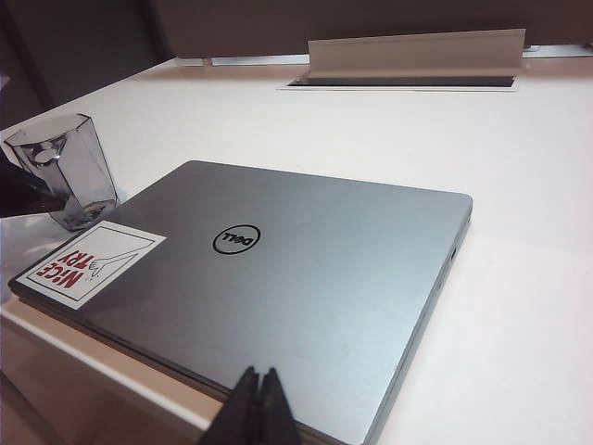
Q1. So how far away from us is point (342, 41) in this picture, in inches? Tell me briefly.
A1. The camera is 30.3 inches from point (342, 41).

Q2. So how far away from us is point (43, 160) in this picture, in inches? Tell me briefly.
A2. The camera is 15.2 inches from point (43, 160).

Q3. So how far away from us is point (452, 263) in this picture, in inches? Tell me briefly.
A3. The camera is 12.4 inches from point (452, 263).

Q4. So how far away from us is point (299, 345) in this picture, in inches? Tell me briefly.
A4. The camera is 9.7 inches from point (299, 345).

